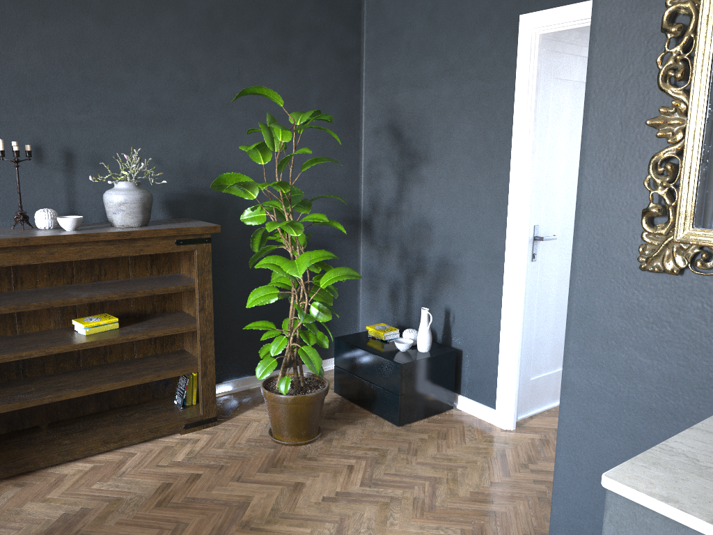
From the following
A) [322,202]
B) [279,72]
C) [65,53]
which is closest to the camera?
[65,53]

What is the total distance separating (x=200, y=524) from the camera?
8.63 ft

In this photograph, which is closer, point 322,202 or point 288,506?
point 288,506

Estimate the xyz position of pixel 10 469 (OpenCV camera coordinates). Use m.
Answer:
(-1.65, 0.92, 2.94)

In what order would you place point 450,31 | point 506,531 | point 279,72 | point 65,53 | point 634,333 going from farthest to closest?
point 279,72
point 450,31
point 65,53
point 506,531
point 634,333

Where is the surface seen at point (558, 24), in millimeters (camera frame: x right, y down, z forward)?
(998, -1246, 3046)

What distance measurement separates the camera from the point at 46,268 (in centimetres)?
325

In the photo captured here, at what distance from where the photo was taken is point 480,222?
142 inches

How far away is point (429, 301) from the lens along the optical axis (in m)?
4.03

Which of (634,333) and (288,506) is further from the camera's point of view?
(288,506)

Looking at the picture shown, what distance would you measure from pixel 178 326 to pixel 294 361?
2.21 ft

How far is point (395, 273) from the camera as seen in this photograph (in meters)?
4.28

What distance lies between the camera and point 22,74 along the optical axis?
10.1 ft

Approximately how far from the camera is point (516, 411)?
12.1 ft

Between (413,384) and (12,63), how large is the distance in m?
2.69

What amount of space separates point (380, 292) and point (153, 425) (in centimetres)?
180

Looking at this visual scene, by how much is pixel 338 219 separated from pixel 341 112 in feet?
2.43

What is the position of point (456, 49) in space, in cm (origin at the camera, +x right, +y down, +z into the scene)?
(59, -133, 362)

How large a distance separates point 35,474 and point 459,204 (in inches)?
106

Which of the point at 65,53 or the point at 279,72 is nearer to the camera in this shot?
the point at 65,53

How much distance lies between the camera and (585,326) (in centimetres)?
184

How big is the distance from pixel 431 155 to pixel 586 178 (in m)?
2.15

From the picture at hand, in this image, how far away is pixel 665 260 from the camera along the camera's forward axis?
5.26ft
